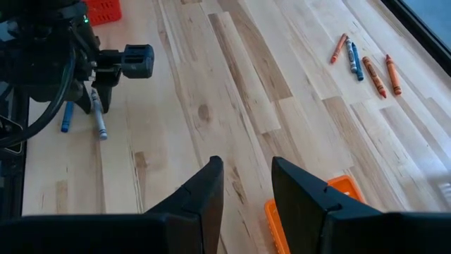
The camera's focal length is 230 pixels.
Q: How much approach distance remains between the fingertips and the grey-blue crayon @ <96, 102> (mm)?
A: 241 millimeters.
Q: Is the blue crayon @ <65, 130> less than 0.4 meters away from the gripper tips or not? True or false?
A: True.
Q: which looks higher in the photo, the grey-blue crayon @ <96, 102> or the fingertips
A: The grey-blue crayon @ <96, 102>.
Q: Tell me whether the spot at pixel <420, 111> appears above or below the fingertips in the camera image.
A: Above.
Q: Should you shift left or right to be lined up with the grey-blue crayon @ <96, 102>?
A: Left.
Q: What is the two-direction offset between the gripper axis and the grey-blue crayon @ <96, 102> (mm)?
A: 216 millimeters to the left, 32 millimeters down.
